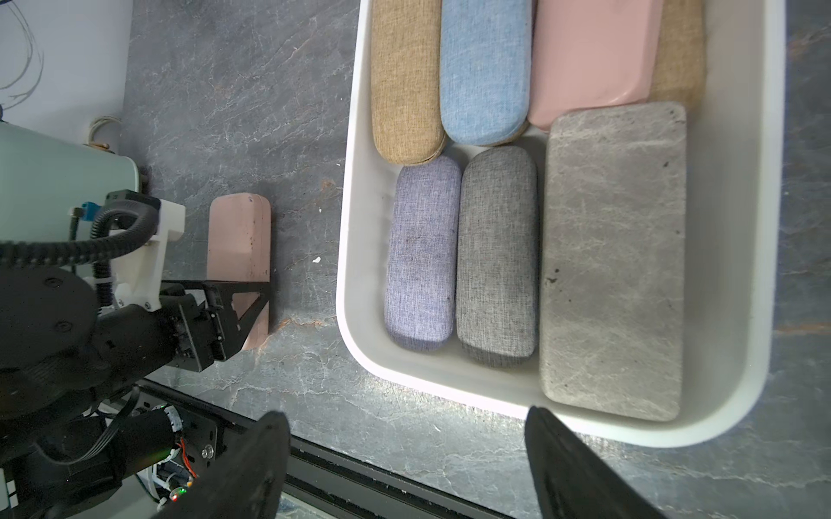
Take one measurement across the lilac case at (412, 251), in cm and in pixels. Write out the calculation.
Physical size ≈ 5.8 cm
Edges: (387, 250), (456, 254)
Apparent size = √((456 − 387)² + (254 − 250)²) = 69 px
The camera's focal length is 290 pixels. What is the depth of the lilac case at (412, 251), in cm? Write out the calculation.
Distance = focal length × physical size ÷ apparent size = 290 × 5.8 ÷ 69 = 24.4 cm
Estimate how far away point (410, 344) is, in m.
0.24
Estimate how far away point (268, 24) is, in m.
0.39
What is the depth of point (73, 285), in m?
0.17
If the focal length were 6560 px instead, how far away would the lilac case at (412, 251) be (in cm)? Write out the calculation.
Distance = focal length × physical size ÷ apparent size = 6560 × 5.8 ÷ 69 = 551.4 cm
